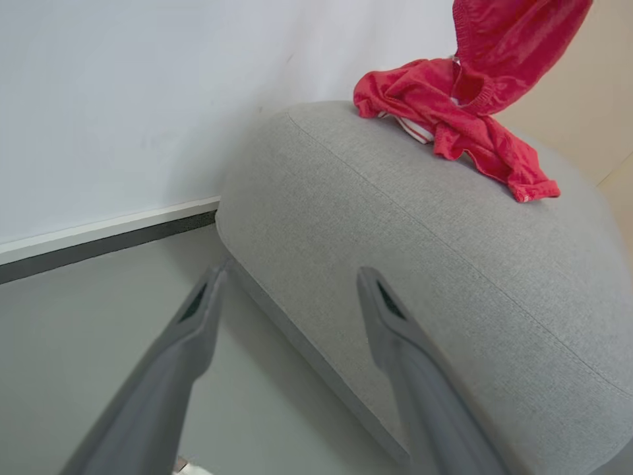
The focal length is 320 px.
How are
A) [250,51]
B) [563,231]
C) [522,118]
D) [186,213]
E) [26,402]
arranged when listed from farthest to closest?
[522,118], [186,213], [250,51], [563,231], [26,402]

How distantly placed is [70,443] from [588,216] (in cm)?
76.5

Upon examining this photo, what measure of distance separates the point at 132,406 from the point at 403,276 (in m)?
0.318

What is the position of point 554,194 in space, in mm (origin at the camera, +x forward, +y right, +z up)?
(432, 299, 54)

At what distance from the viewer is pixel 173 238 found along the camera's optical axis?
612mm

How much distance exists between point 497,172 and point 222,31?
0.407 m

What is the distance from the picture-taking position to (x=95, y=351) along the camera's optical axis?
1.315 ft

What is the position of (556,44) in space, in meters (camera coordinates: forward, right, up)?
(0.376, 0.263, 0.212)

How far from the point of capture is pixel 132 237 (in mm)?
542

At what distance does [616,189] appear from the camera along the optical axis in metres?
1.167

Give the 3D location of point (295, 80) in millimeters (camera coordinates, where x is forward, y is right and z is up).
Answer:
(600, -39, 288)

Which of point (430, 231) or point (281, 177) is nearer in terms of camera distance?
point (430, 231)

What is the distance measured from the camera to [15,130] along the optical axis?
31.6cm

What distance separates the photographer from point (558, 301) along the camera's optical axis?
12.82 inches

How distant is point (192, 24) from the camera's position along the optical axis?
0.392m

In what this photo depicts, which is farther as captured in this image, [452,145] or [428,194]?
[452,145]

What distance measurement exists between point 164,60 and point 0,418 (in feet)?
1.521

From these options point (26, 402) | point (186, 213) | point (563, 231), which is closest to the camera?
point (26, 402)

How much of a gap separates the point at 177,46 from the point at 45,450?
0.499 m

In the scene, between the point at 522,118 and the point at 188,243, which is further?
the point at 522,118

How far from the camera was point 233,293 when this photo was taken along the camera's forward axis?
58.0 centimetres

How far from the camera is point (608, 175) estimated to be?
46.10 inches

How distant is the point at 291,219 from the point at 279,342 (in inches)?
9.84
